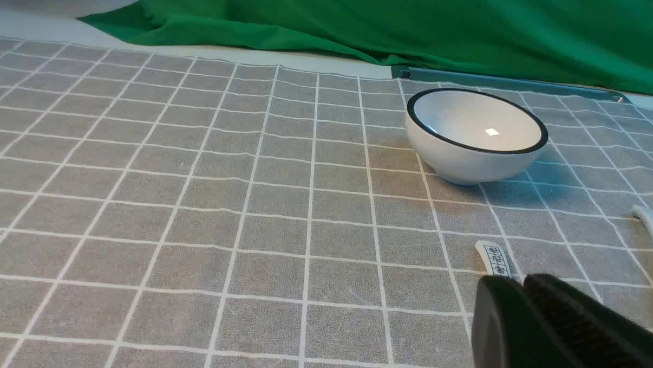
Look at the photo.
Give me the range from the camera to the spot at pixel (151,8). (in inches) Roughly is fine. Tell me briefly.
25 inches or so.
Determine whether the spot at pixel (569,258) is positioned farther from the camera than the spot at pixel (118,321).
Yes.
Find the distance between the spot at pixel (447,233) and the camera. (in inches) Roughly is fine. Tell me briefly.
Somewhere near 15 inches.
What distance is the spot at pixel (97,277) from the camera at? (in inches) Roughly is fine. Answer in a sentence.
The spot at pixel (97,277) sits about 12 inches away.
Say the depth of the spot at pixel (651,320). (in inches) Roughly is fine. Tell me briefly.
Around 12 inches.
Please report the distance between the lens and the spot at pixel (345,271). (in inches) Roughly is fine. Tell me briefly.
13 inches or so.
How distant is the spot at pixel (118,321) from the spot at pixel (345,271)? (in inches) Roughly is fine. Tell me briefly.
Roughly 6 inches in a straight line.
